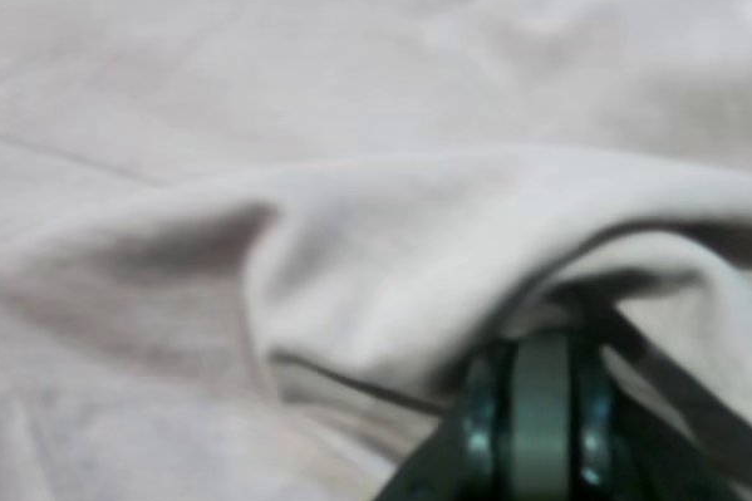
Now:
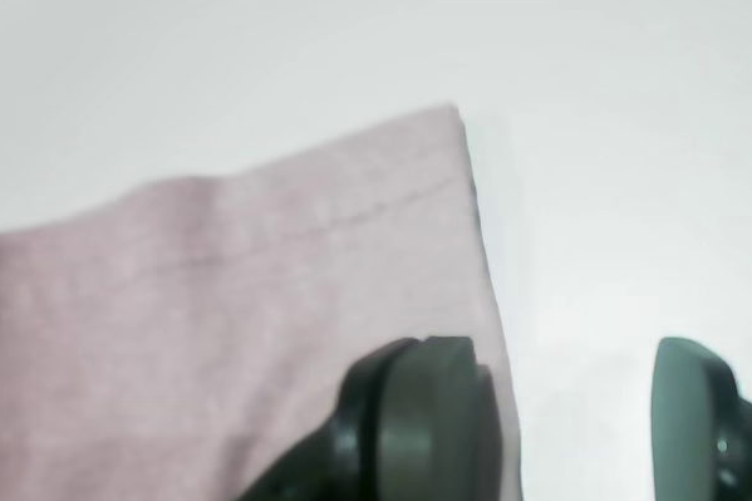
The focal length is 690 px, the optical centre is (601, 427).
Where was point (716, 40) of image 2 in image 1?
out of view
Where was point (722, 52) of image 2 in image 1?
out of view
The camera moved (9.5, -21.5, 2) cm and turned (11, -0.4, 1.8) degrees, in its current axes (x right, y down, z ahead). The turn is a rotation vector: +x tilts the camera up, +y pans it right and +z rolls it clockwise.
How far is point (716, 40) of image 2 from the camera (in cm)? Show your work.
In image 1: out of view, so can't triangulate
Depth by eye ≈ 14.5 cm
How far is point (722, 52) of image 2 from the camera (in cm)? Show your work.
In image 1: out of view, so can't triangulate
Depth by eye ≈ 14.4 cm
